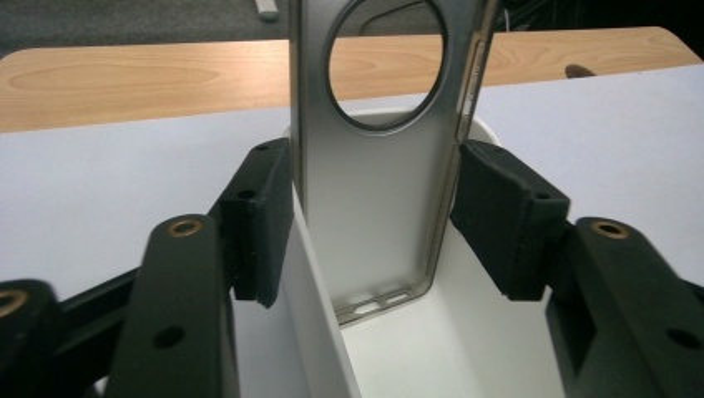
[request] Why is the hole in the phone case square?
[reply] The large hole in the phone case is actually round, not square.
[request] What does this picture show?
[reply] A black two-fingered gripper is around a grey, translucent phone case with a round cutout, held upright in a white container on a white surface with a wooden edge.
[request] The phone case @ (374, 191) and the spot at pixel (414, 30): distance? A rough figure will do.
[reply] Approx. 1488 mm.
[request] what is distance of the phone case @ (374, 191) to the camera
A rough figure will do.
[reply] Approx. 162 mm.
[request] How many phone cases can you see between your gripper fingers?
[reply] Just one.
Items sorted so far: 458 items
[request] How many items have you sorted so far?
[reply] 458 items.
